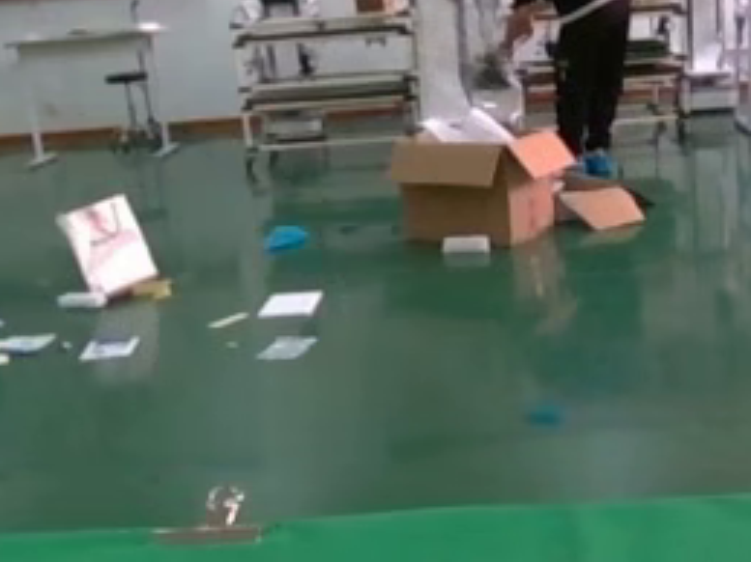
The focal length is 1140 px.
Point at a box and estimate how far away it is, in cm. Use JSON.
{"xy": [462, 186], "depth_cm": 449.1}
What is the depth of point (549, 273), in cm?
434.5
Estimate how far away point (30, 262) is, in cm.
482.6
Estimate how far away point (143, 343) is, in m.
3.790
